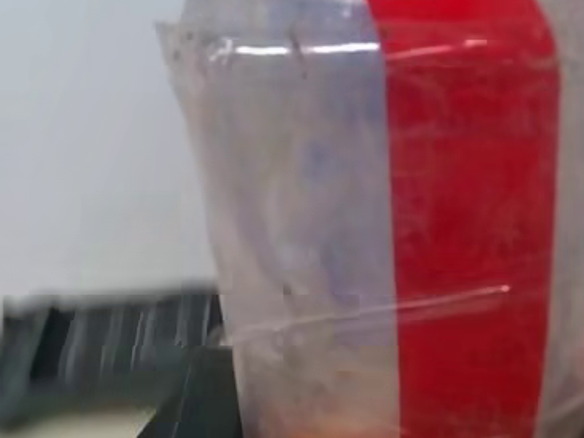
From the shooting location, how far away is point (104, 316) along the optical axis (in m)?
0.417

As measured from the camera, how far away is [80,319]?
41.8cm

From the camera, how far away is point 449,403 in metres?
0.055

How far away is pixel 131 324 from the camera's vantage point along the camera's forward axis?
409mm

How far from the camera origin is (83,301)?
42.9 cm

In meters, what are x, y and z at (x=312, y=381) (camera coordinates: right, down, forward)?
(0.002, 0.015, 0.057)

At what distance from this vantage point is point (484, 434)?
5.6cm

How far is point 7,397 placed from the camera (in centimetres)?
37.5

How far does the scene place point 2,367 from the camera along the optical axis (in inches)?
15.38

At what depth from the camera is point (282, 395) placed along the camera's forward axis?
0.194 feet

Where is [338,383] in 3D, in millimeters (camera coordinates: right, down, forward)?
(4, 15, 56)
